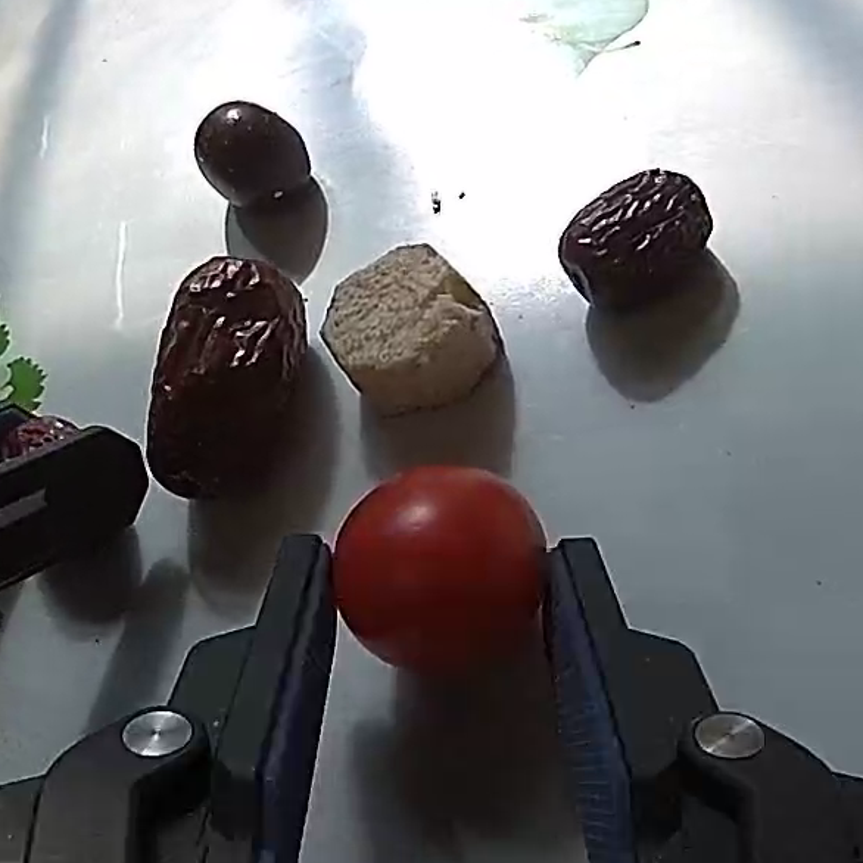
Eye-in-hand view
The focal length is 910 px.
Question: Give me the longest visible dimension of the wrinkled dark date seen at <234, 329>.
(a) 2.5 centimeters (b) 4.3 centimeters
Answer: b

Question: Width across the wrinkled dark date seen at <234, 329>, please.
(a) 5.0 centimeters (b) 1.2 centimeters (c) 2.5 centimeters
Answer: c

Question: The cherry tomato seen at <439, 555> — how wide is it in reality?
(a) 2.7 centimeters (b) 12.7 centimeters (c) 4.6 centimeters (d) 7.6 centimeters
Answer: a

Question: What's the distance from my viewpoint to the wrinkled dark date seen at <234, 329>?
(a) 41.6 centimeters (b) 68.5 centimeters (c) 15.3 centimeters (d) 25.3 centimeters
Answer: c

Question: how far away is the cherry tomato seen at <439, 555> from the camera in this shot
(a) 7.4 centimeters (b) 16.3 centimeters (c) 11.0 centimeters
Answer: c

